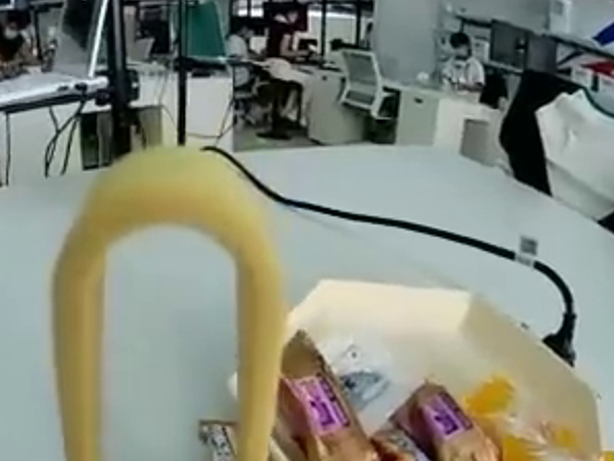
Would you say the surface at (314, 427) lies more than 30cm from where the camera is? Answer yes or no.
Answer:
no
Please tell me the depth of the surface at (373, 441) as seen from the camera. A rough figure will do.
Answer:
roughly 18cm
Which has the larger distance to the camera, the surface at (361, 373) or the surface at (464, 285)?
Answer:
the surface at (464, 285)
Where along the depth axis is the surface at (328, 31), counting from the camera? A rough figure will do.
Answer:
roughly 546cm
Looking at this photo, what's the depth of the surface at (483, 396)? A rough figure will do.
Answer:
roughly 21cm
